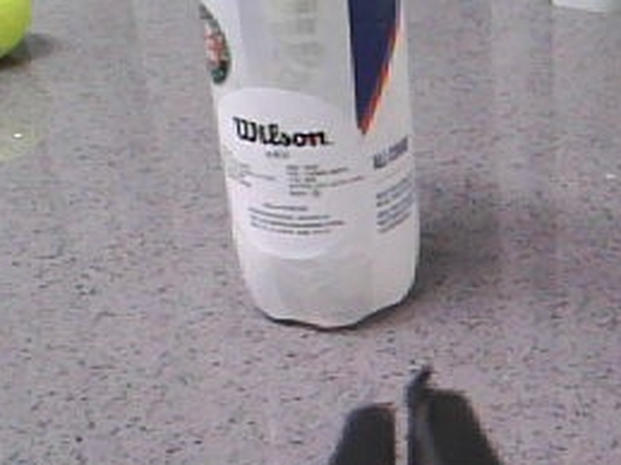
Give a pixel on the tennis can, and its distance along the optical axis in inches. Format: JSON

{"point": [298, 32], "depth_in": 15.3}

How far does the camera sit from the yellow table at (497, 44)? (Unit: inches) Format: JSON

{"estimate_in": null}

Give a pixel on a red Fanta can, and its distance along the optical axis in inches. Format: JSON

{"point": null, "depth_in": null}

